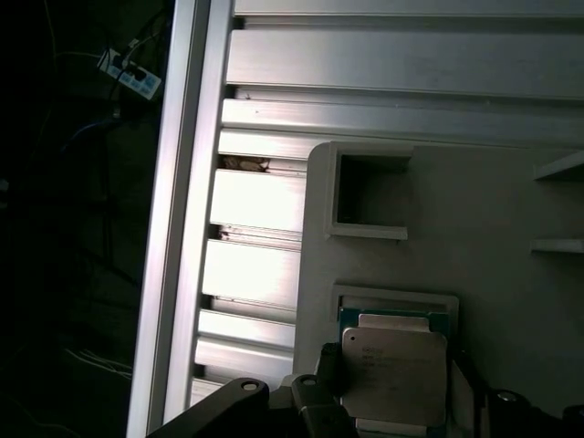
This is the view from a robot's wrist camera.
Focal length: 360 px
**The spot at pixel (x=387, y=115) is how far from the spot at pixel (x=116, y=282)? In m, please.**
My estimate is 1.195 metres.

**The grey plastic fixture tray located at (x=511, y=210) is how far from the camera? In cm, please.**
16.5 centimetres or so.

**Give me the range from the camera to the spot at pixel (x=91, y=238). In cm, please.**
The depth is 120.7 centimetres.

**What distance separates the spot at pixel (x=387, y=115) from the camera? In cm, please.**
Roughly 18.3 centimetres.

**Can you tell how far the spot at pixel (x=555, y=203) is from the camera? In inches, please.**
Depth: 6.4 inches.

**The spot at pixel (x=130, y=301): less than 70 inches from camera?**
Yes.

